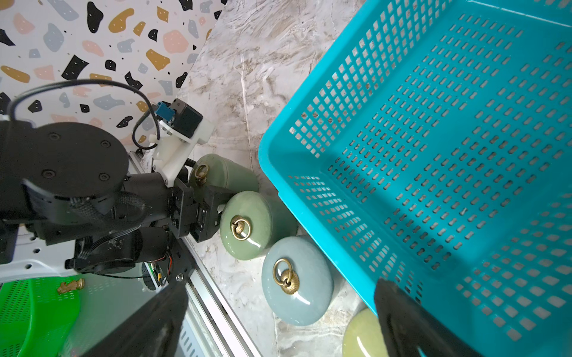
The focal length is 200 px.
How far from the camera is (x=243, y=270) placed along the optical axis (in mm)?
338

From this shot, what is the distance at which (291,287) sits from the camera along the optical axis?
0.649ft

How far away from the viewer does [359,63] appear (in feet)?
0.767

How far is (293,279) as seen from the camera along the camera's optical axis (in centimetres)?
19.8

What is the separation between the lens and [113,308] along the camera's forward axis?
1.577ft

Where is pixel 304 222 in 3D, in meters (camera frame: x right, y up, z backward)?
(0.021, -0.040, -0.188)

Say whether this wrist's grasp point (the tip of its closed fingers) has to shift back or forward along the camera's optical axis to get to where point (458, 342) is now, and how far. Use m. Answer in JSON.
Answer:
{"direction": "back", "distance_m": 0.035}

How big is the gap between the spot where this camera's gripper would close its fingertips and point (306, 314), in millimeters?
125

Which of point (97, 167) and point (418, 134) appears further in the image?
point (418, 134)

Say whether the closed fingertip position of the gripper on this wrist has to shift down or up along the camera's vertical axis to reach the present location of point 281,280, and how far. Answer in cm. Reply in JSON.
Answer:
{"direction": "down", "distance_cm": 4.7}

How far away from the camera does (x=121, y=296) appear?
1.560ft

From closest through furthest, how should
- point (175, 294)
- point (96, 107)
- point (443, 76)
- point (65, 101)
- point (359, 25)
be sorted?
point (175, 294) → point (359, 25) → point (443, 76) → point (65, 101) → point (96, 107)

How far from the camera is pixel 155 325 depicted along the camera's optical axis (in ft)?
0.246

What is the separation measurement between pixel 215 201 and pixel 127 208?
8.9 cm

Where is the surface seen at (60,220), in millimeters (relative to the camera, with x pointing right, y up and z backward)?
(-190, -35, -172)

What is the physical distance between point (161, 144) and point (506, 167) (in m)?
0.380

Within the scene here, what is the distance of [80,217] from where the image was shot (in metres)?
0.176

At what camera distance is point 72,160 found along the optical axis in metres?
0.156

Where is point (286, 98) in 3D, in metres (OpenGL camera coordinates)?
(0.009, 0.135, -0.365)

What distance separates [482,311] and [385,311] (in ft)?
0.514

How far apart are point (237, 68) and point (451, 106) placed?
392 mm

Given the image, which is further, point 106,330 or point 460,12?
point 106,330

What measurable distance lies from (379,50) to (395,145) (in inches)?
4.34

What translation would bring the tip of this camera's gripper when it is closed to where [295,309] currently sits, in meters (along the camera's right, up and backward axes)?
(0.013, -0.071, -0.102)

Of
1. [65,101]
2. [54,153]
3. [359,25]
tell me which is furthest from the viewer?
[65,101]

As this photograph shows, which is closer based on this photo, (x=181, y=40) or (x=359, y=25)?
(x=359, y=25)

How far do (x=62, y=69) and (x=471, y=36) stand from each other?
731 mm
